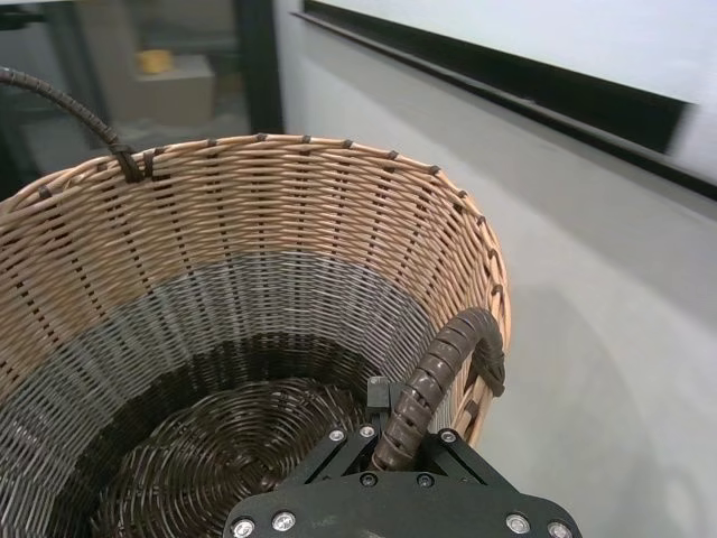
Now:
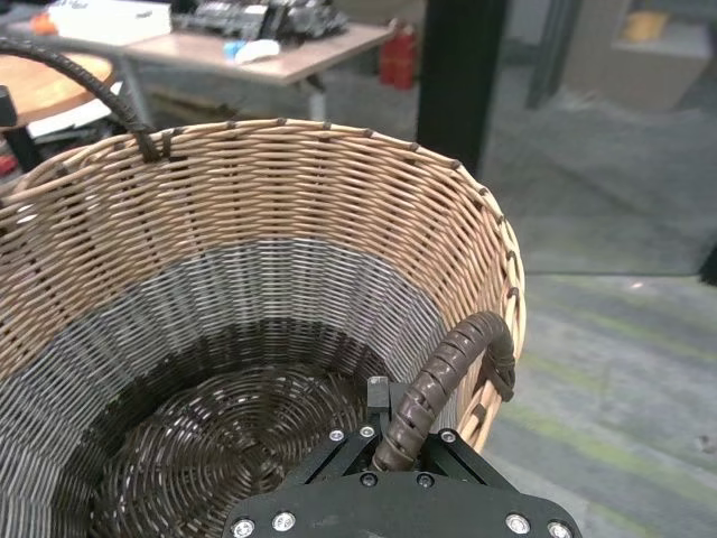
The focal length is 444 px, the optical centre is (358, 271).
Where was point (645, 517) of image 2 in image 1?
out of view
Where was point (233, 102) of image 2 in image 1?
hidden
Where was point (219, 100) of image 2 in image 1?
hidden
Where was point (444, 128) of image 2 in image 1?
hidden
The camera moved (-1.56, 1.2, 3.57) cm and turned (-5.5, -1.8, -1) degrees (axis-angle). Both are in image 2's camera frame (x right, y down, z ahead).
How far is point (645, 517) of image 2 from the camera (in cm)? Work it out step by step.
Match in image 1: out of view, so can't triangulate
Estimated depth ≈ 103.1 cm
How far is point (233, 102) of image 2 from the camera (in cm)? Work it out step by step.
Match in image 1: hidden, so can't triangulate
Estimated depth ≈ 270.2 cm
